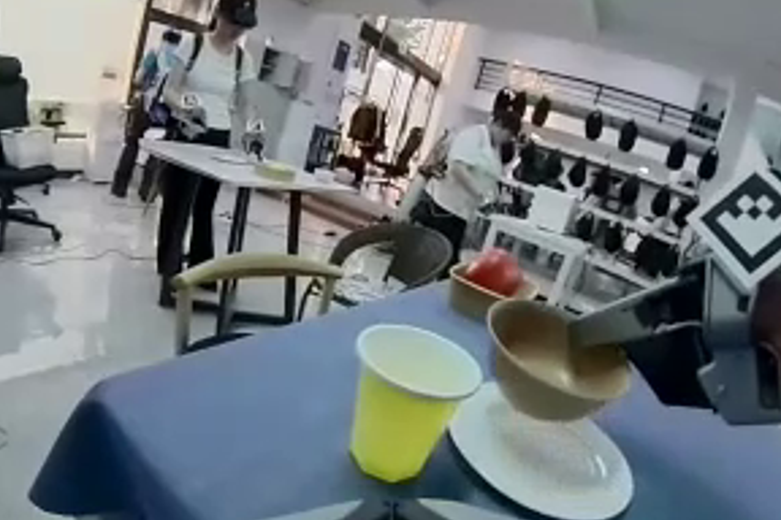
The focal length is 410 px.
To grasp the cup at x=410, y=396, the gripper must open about 6 cm.
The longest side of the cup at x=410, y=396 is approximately 9 cm.
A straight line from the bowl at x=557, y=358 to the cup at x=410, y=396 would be 17 cm long.
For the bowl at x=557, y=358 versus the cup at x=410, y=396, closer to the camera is the cup.
